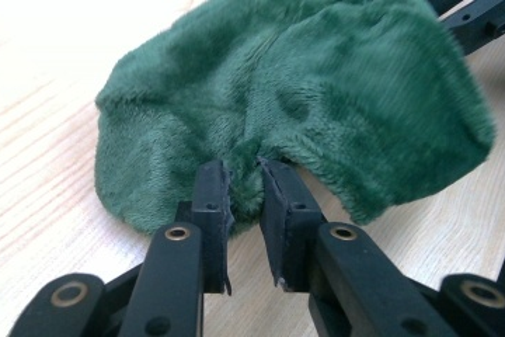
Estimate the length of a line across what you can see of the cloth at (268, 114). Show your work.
True size ≈ 15.3 cm
Edges: (100, 117), (489, 111)
Size in pixels = √((489 - 100)² + (117 - 111)²) = 389 px
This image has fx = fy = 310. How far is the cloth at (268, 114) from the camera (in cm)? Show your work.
Distance = focal length × true size / size in pixels = 310 × 15.3 / 389 = 12.2 cm
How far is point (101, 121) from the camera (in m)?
0.136
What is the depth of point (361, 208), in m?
0.099
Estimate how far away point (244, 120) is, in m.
0.131
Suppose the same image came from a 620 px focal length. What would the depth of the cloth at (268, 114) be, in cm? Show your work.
Distance = focal length × true size / size in pixels = 620 × 15.3 / 389 = 24.4 cm
